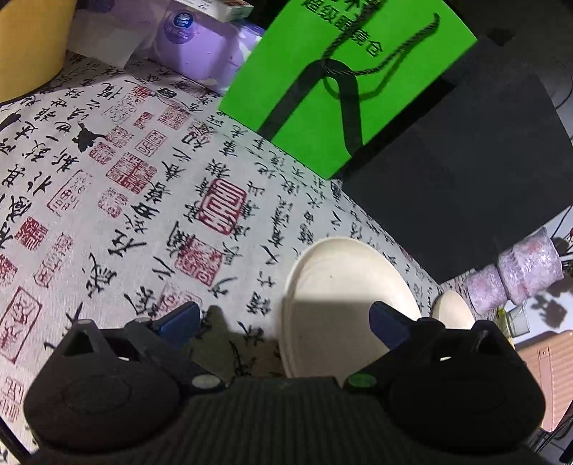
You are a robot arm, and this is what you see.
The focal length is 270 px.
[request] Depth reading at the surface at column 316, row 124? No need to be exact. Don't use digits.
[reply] three hundred six millimetres
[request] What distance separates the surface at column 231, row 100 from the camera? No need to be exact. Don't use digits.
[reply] two hundred ninety-seven millimetres
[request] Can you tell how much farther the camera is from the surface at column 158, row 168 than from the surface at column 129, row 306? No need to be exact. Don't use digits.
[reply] sixty-four millimetres
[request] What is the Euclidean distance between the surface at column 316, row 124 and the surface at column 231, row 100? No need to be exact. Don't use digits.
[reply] one hundred eleven millimetres
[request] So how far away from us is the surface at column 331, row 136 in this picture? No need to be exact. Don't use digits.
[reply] three hundred fourteen millimetres
